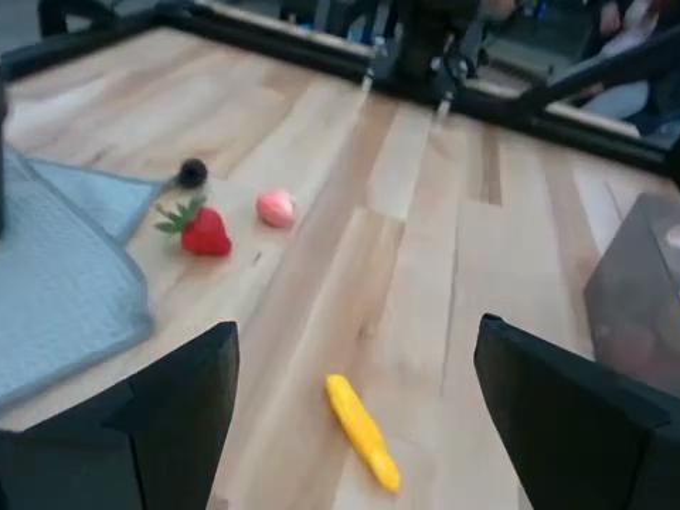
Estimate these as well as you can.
Q1. Relative to the camera, is the dark berry at (191, 173) farther off than the tupperware at (648, 305)? Return a boolean.
A1. true

Q2. In this picture, how far from the camera is point (390, 223)? Give it in inches. Tell me briefly.
A2. Measured from the camera, point (390, 223) is 16 inches away.

Q3. The pink berry at (274, 207) is how far from the camera? Give it in inches. Tell me briefly.
A3. The depth of the pink berry at (274, 207) is 14 inches.

Q4. Estimate, in the real 3D scene, the distance from the yellow banana at (361, 429) to the strawberry at (206, 231). Give it in inches. Answer in a sentence.
A4. distance from the yellow banana at (361, 429) to the strawberry at (206, 231) is roughly 6 inches

Q5. Range to the strawberry at (206, 231)? Give it in inches. Answer in a sentence.
A5. The strawberry at (206, 231) appears at a camera distance of 12 inches.

Q6. Need the farther of the blue-grey cloth at (9, 312) and point (186, 223) from the camera. Answer in a sentence.
A6. Checking the blue-grey cloth at (9, 312) against point (186, 223), the farther from the camera turns out to be point (186, 223).

Q7. How much farther off is point (451, 140) than the yellow banana at (361, 429)? Give it in inches. Answer in a sentence.
A7. The depth of point (451, 140) exceeds that of the yellow banana at (361, 429) by 13 inches.

